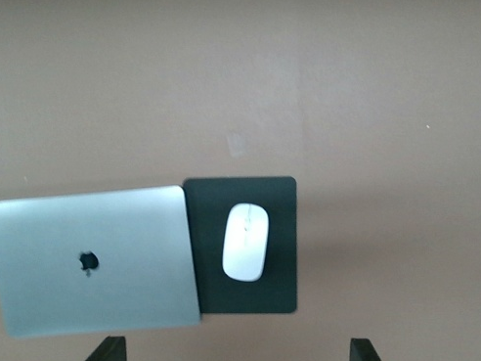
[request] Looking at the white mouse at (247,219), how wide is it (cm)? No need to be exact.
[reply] 6cm.
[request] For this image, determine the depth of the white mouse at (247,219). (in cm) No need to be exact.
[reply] 54cm.
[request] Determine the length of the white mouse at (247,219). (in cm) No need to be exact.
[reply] 11cm.
